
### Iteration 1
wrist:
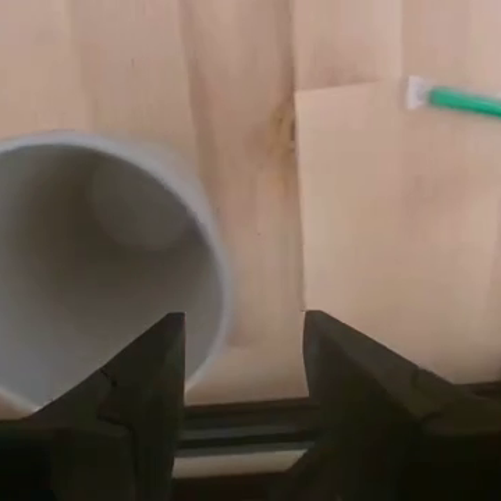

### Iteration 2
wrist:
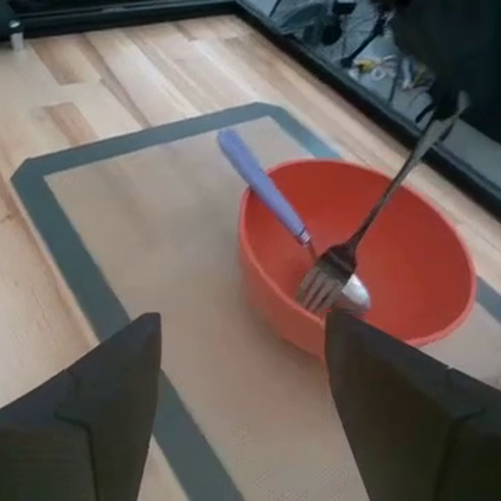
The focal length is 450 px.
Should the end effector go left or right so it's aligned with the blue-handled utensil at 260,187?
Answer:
right
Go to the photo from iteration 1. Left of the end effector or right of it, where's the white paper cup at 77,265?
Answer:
left
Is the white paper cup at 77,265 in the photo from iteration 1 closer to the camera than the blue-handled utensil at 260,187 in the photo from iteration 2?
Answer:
Yes.
